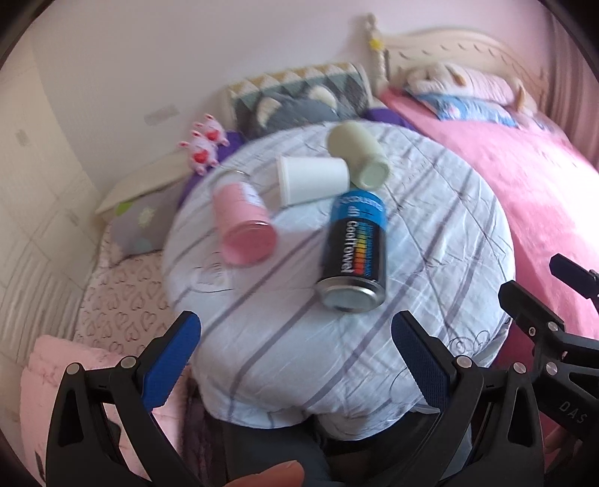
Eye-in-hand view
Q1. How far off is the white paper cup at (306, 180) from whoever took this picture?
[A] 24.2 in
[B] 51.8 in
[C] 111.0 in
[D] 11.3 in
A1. [D] 11.3 in

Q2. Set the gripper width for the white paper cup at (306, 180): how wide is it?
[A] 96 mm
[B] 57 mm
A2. [B] 57 mm

